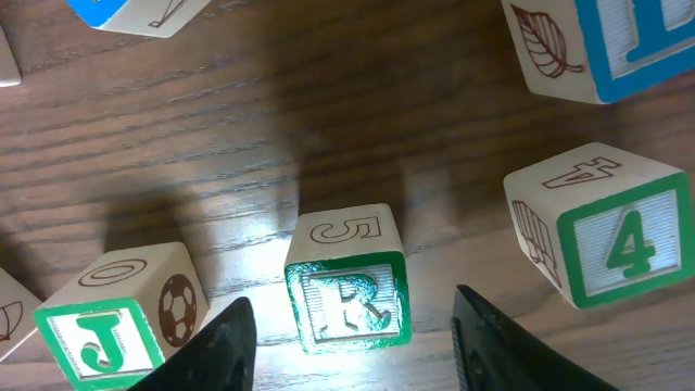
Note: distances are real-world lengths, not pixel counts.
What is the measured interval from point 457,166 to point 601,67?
1.80 inches

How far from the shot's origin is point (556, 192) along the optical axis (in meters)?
0.089

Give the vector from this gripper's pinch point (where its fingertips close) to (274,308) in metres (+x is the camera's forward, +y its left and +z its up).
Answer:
(0.033, 0.025, -0.007)

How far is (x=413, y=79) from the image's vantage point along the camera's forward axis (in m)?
0.100

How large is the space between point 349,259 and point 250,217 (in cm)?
4.4

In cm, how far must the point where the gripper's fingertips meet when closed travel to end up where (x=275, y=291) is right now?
3.9

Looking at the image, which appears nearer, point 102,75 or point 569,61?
point 569,61

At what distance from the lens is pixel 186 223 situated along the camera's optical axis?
0.116 meters

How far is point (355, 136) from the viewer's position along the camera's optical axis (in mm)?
106

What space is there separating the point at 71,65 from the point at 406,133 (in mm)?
98

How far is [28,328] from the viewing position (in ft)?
0.392

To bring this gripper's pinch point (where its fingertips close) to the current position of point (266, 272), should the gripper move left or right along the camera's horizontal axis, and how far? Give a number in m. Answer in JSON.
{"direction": "left", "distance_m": 0.027}

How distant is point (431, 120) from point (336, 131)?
0.093ft

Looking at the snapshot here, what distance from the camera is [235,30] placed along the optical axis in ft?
0.314

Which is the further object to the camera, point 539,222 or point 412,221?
point 412,221

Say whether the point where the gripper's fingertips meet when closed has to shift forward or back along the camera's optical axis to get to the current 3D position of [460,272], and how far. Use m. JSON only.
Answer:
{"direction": "forward", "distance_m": 0.027}

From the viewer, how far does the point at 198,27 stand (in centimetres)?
9.6

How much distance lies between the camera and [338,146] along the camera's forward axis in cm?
10.7

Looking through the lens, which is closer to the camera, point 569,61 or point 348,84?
point 569,61

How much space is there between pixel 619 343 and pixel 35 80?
0.216 m

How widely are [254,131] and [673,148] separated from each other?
127 mm

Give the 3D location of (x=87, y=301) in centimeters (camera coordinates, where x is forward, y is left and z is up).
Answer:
(9.1, 6.7, -2.8)

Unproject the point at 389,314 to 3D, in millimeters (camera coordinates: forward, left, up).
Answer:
(91, -12, -31)

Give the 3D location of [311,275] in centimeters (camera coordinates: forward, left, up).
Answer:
(8.8, 0.8, -2.0)

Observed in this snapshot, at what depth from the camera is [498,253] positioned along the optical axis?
11.9cm
